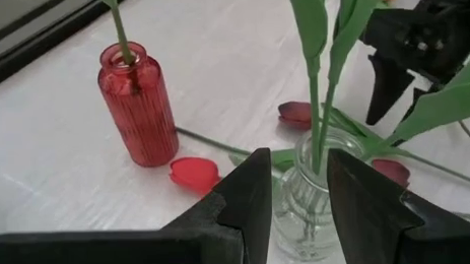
Operator: Would the test x > width / 2 evaluate to true for the red vase?
Robot: no
Operator: With the camera's rightward direction counted as positive, is the sideways correction the gripper needs to line up with the red vase negative or positive?
Robot: negative
